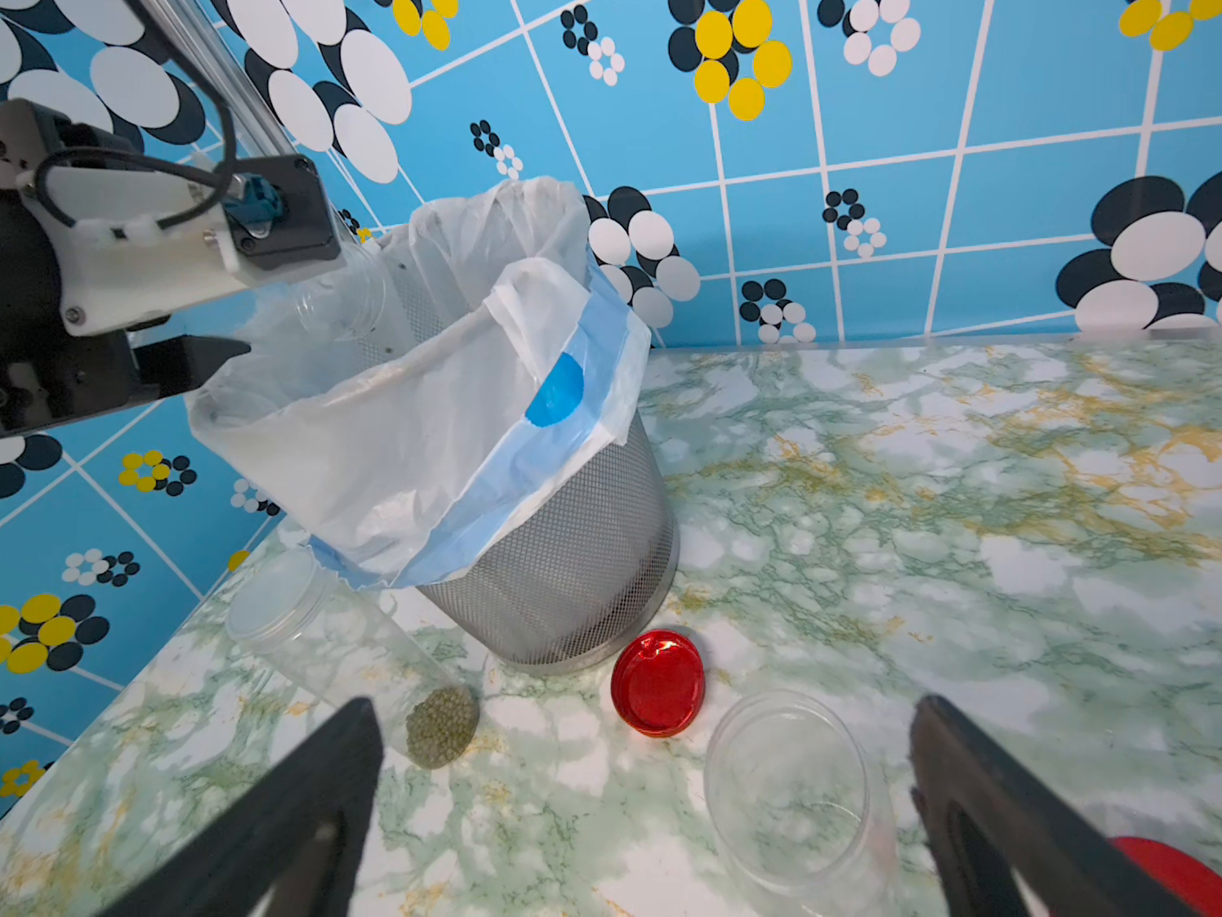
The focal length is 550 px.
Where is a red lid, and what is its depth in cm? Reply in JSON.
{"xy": [657, 677], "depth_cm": 38.0}
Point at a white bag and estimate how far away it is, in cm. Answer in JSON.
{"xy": [412, 455], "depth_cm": 24.8}
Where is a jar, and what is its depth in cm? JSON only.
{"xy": [303, 619], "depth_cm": 29.9}
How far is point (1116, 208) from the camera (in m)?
0.43
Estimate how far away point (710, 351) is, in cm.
65.2
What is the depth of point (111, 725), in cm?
52.6
